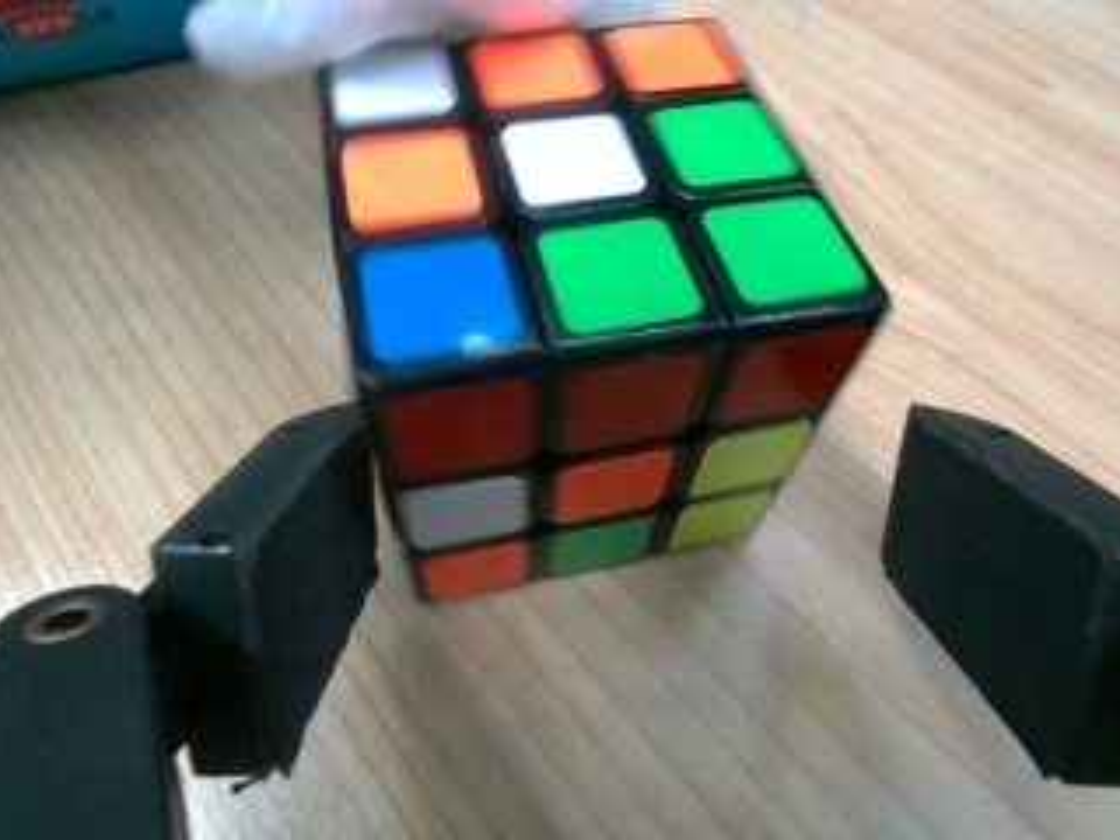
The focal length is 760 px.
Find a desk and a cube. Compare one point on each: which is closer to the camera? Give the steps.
Desk: at (1044, 194), depth ≈ 17.7 cm
Cube: at (586, 295), depth ≈ 6.7 cm
Compare the depths: 6.7 < 17.7
Closer: cube
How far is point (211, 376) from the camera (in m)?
0.136
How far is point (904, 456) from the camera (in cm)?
9.3
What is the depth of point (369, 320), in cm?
6.5
